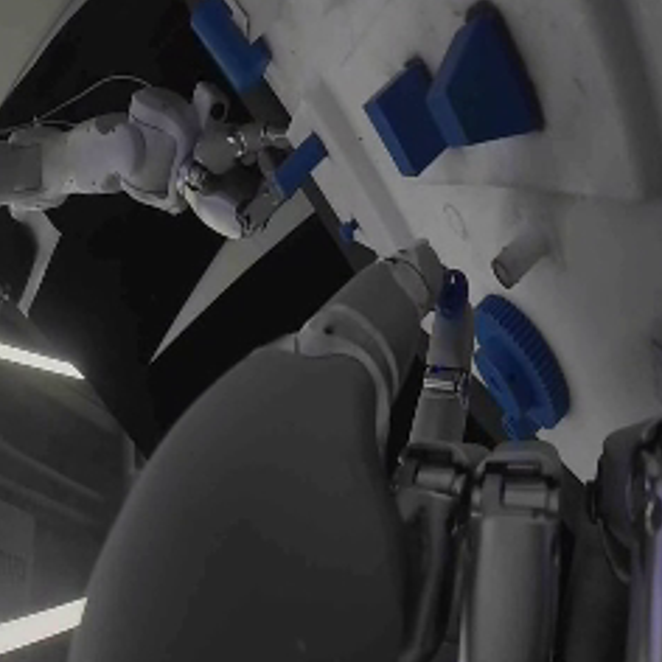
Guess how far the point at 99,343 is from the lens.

132.9 cm.

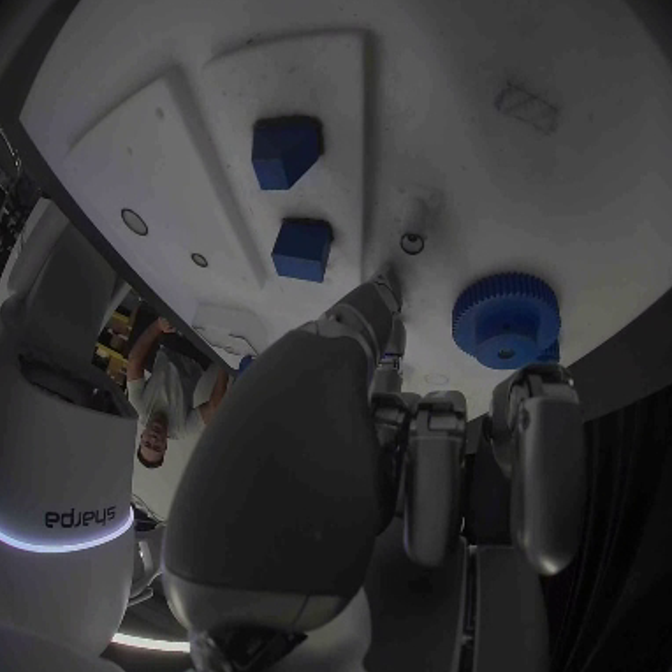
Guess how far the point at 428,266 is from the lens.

11.2 cm.

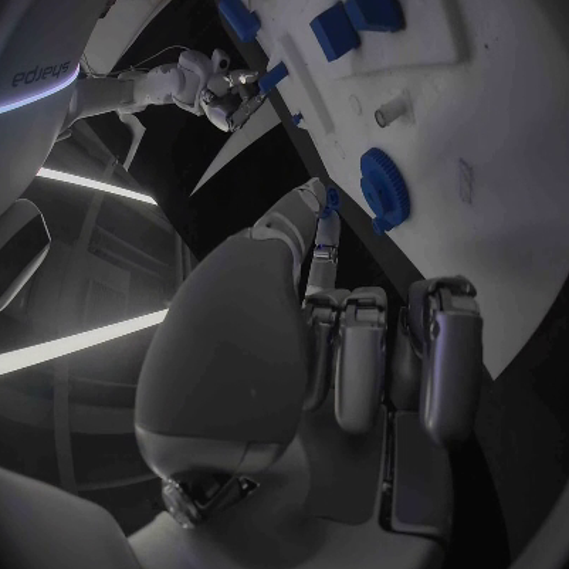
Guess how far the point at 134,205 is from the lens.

208.4 cm.

